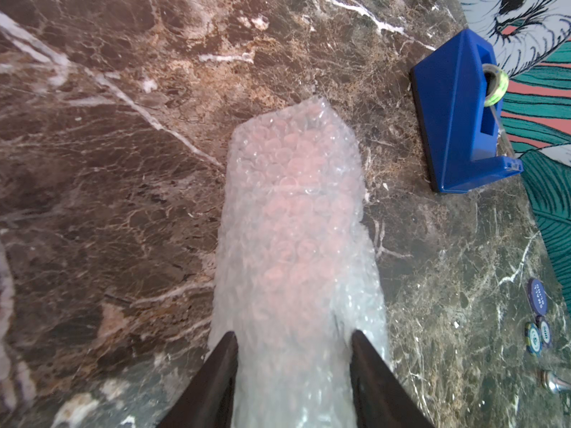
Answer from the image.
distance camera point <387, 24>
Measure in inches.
Approx. 11.3 in.
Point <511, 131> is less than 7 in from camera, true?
No.
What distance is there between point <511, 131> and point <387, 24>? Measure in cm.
Approx. 34.8 cm.
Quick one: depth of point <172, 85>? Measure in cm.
Approx. 15.3 cm.
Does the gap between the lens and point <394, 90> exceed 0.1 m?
Yes.
